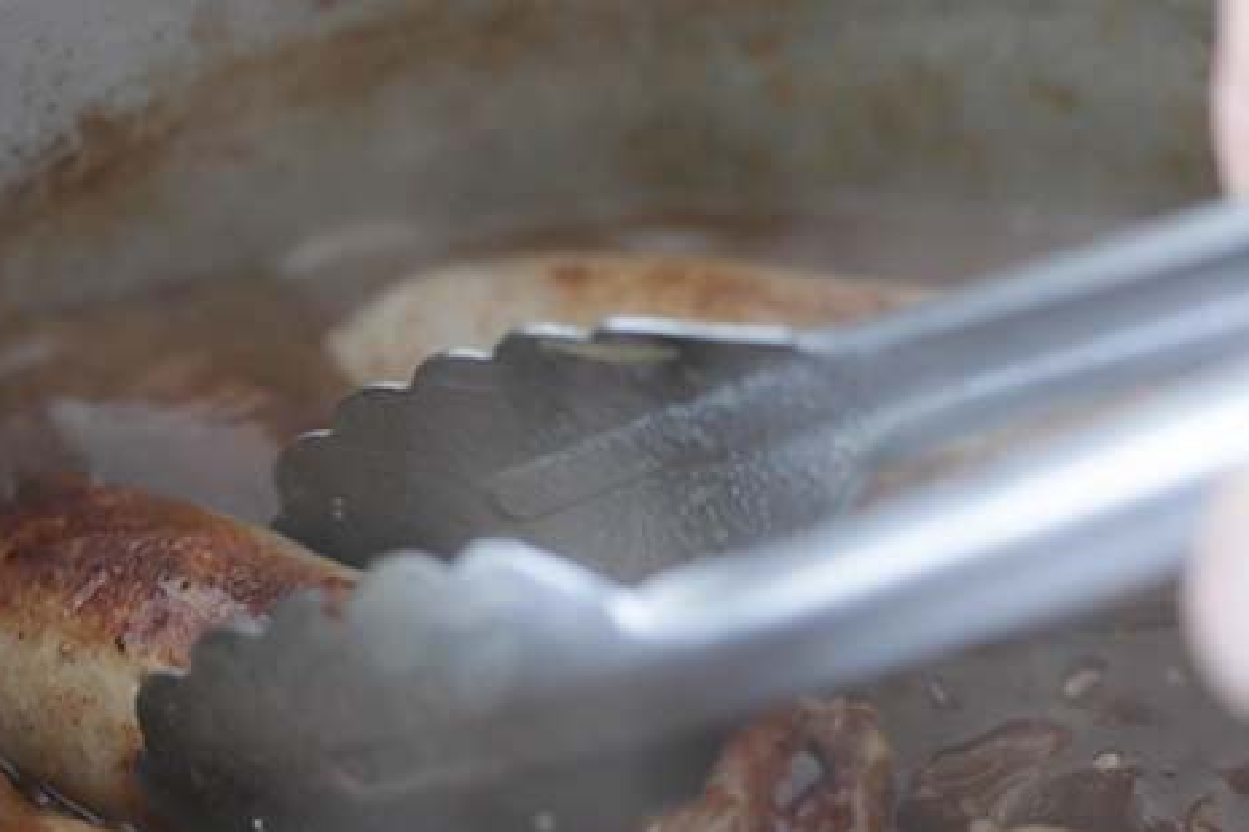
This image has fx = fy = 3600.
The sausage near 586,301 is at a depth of 514 millimeters.
